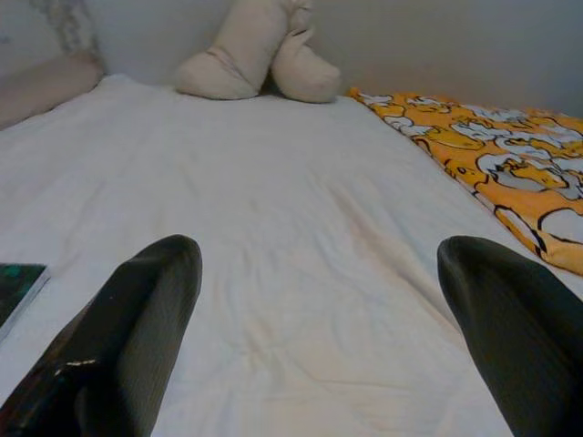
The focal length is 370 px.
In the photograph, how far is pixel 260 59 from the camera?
3.326ft

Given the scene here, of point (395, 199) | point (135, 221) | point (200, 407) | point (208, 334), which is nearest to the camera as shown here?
point (200, 407)

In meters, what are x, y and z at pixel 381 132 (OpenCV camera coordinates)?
(0.205, -0.192, 0.841)

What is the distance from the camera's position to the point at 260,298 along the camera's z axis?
33.0 centimetres

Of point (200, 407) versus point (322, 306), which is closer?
point (200, 407)

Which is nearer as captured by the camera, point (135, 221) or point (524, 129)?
point (135, 221)

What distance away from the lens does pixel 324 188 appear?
21.64 inches

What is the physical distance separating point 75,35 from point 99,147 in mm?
584

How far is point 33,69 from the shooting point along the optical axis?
0.817 m

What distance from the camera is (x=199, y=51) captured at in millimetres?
1146

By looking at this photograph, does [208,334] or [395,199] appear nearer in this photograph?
[208,334]

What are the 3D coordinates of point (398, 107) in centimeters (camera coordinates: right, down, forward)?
(30.6, -31.0, 105.2)

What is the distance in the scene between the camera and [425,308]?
33.8cm

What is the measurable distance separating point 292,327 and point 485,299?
0.240 metres

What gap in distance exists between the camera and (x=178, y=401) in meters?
0.239

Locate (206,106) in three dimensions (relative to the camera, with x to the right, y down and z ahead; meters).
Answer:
(-0.205, -0.267, 0.892)

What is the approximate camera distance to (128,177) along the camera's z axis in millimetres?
522

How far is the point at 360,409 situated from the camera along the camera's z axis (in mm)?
248

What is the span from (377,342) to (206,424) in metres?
0.143

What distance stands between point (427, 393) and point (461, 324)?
0.202m

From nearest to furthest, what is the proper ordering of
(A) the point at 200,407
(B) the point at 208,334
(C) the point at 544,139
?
1. (A) the point at 200,407
2. (B) the point at 208,334
3. (C) the point at 544,139

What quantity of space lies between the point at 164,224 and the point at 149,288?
370 millimetres

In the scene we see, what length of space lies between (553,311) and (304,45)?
1082 millimetres
